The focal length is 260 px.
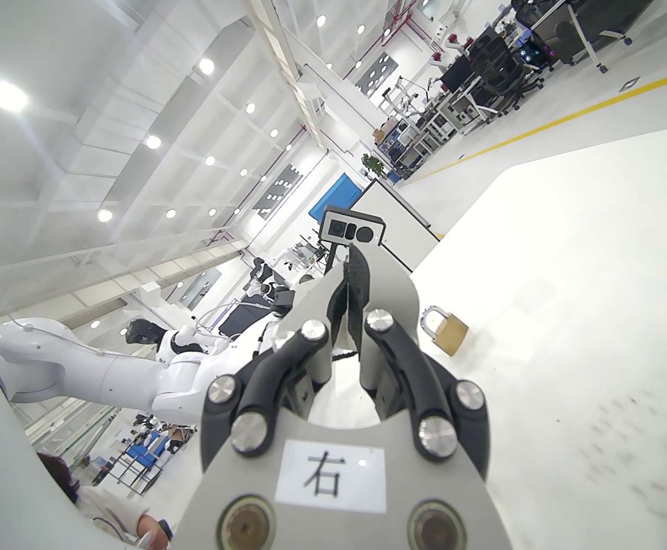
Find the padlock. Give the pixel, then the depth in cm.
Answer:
(449, 333), 31.8 cm

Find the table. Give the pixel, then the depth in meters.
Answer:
[554,227], 0.303 meters

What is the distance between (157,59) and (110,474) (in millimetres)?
6115

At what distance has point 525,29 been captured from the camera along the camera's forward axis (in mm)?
2907

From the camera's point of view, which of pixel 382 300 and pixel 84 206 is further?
pixel 84 206

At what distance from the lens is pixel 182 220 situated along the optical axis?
492.2 cm

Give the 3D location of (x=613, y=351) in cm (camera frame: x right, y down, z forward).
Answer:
(20.4, 5.6, 17.2)

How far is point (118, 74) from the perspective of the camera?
87.45 inches

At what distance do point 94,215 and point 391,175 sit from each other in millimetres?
5234

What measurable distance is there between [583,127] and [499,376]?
2412mm

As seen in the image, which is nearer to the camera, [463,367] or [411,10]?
[463,367]

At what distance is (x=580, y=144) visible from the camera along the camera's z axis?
152.6 cm

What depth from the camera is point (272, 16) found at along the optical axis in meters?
2.691

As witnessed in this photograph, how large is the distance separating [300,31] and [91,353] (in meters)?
5.123

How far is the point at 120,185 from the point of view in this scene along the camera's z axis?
10.505 ft

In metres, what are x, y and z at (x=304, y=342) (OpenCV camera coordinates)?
(-0.009, 0.021, 0.082)

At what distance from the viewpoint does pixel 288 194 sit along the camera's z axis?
575.2 cm

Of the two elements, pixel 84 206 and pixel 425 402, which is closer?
pixel 425 402

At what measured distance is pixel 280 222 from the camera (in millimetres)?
5741
